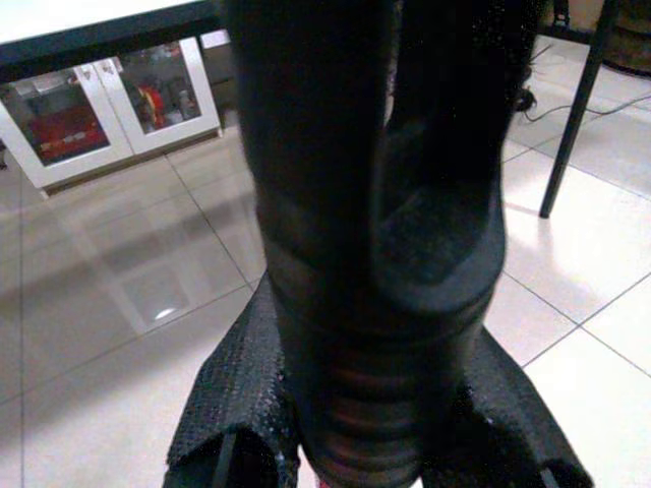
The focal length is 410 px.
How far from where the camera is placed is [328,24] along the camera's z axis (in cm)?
4.3

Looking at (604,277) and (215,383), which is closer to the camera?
(215,383)

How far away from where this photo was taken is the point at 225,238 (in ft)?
4.070

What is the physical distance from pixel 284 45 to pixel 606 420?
0.969m

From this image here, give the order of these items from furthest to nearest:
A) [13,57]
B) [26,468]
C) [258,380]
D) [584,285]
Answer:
[584,285]
[26,468]
[13,57]
[258,380]

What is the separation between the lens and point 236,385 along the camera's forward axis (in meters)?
0.060

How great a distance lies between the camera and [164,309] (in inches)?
41.83

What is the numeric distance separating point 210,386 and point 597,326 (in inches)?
41.83

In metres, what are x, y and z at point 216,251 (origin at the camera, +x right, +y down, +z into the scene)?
(-0.321, 0.025, 1.203)

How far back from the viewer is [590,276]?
100.5 cm

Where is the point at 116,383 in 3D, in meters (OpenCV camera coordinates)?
(-0.473, 0.318, 0.925)

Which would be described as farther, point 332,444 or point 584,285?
point 584,285

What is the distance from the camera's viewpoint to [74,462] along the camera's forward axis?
81.8cm

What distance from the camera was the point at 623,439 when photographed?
745mm

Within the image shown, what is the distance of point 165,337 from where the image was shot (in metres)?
0.999

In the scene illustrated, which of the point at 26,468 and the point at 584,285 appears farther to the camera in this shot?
the point at 584,285

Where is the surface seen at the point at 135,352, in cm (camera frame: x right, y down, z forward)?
(-45.3, 26.0, 97.7)

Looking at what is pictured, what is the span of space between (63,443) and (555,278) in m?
1.170

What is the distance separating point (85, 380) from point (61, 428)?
0.105 metres

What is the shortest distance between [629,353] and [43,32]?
3.669 feet

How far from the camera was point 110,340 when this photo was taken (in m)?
1.011

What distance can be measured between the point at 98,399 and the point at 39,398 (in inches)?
5.60

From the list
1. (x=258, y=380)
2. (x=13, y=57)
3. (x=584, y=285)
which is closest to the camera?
(x=258, y=380)
